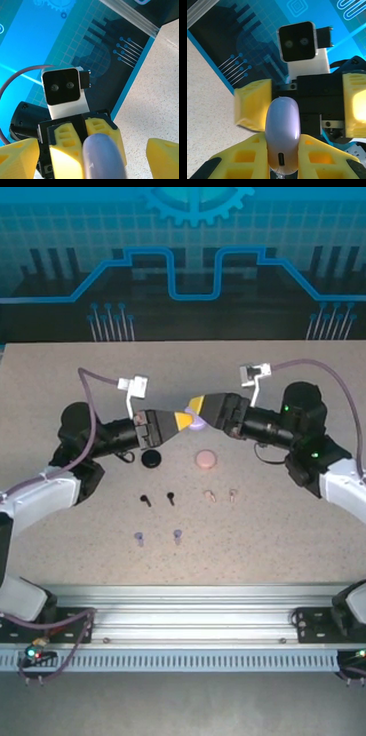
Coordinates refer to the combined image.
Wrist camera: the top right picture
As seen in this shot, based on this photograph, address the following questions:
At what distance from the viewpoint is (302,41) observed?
0.535 ft

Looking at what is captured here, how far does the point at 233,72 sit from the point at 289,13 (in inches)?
15.01

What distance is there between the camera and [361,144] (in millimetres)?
436

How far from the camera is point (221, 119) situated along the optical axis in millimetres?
513

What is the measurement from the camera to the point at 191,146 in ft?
1.19

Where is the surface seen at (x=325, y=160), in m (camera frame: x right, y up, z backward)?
(0.023, -0.034, -0.067)

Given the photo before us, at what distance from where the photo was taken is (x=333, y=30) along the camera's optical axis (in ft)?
2.10

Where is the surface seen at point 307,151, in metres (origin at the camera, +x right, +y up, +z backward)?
(0.015, -0.029, -0.068)

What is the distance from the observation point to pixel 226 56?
28.45 inches

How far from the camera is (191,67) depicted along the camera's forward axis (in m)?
0.55

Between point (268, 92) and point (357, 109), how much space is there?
91 mm

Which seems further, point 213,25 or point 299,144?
point 213,25

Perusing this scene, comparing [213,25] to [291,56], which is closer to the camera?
[291,56]

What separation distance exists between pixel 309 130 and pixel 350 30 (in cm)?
63.3

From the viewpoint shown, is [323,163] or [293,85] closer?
[323,163]

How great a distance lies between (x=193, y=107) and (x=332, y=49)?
23.68 inches

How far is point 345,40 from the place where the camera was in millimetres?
642
